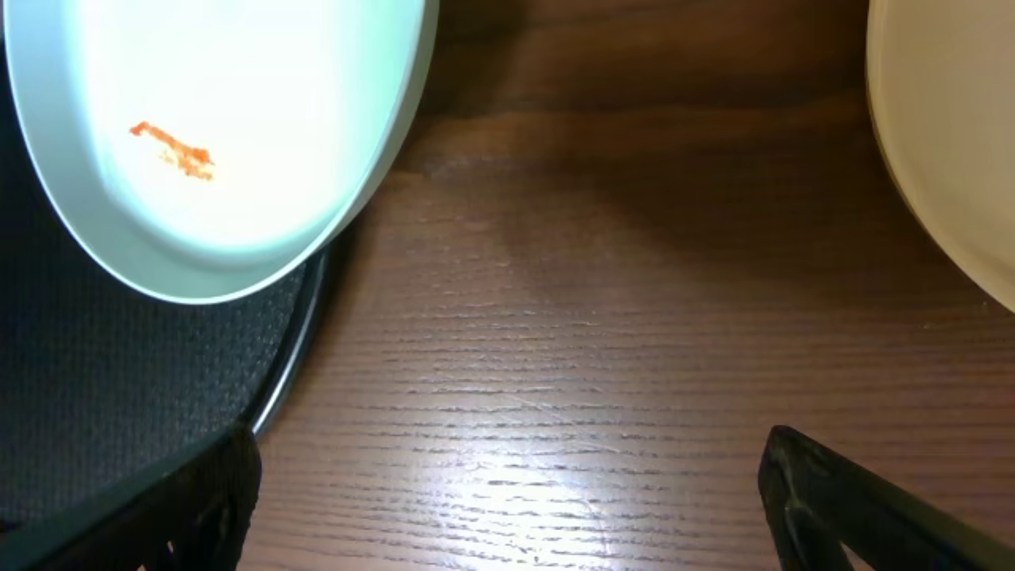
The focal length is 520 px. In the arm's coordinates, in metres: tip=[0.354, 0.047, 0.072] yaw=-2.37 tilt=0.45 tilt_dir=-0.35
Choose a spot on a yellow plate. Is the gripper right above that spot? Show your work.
Yellow plate: pixel (952, 145)
Going straight down, the gripper lands at: (554, 379)
Gap right in the picture ~ 0.115 m
Gap up in the picture ~ 0.074 m
Picture right, in the arm's axes = (cos(yaw), sin(yaw)) = (cos(-2.37), sin(-2.37)) = (-0.717, -0.697)
Picture up, in the arm's axes = (-sin(yaw), cos(yaw)) = (0.697, -0.717)
Move = gap right * picture right + gap up * picture up = 0.115 * (-0.717, -0.697) + 0.074 * (0.697, -0.717) = (-0.031, -0.133) m
New position = tip + move = (0.354, 0.047) + (-0.031, -0.133) = (0.323, -0.086) m
Length of the move = sqrt((-0.031)**2 + (-0.133)**2) = 0.137 m
Lined up (within 0.02 m)? 0.137 >= 0.02, so no
